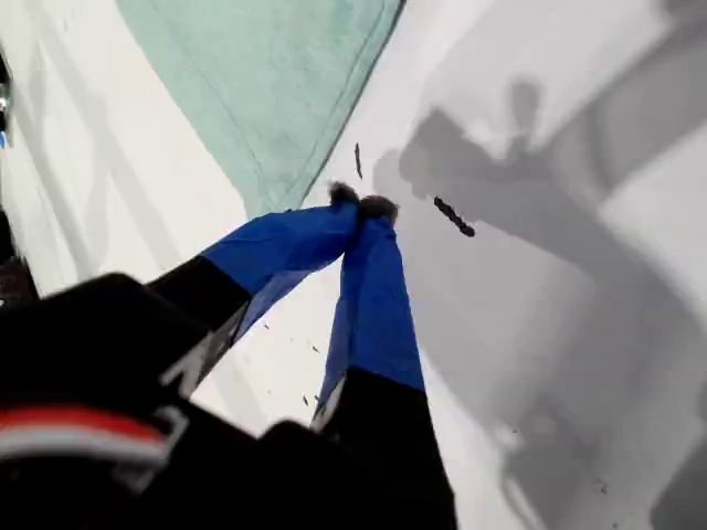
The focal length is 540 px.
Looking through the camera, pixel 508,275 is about 0.142 m away.
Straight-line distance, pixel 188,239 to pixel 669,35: 0.229 m.
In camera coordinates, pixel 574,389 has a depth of 0.135 m.
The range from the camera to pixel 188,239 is 0.279 m.
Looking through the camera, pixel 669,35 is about 0.104 m away.
